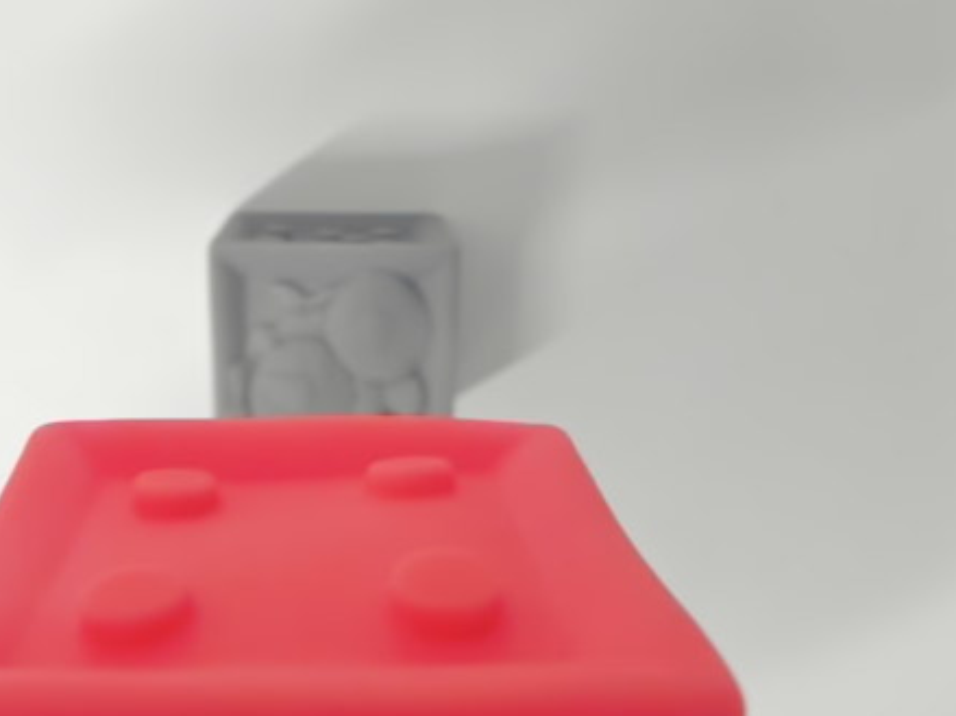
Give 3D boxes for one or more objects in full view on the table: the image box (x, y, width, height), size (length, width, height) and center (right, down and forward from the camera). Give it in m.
gray block: [211, 211, 248, 205]; [0.052, 0.040, 0.051]; [-0.034, -0.013, 0.262] m

